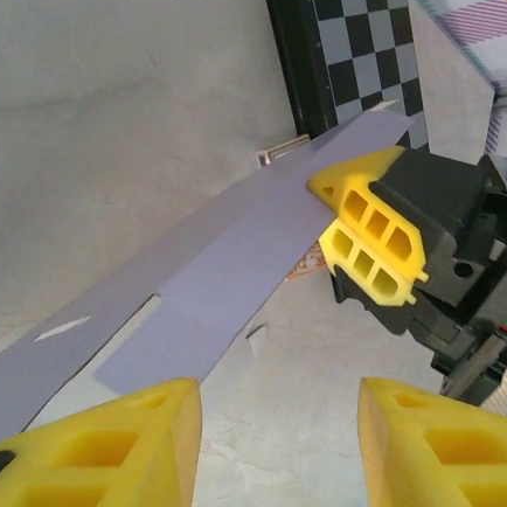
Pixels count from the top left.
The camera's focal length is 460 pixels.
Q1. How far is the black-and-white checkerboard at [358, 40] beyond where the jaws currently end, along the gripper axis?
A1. 42.9 cm

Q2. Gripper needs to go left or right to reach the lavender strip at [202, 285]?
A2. left

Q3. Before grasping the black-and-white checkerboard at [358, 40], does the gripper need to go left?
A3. no

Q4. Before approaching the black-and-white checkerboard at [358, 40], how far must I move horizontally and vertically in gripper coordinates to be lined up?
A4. right by 8.3 cm, up by 4.0 cm

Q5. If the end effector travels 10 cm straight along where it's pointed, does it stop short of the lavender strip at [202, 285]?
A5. no

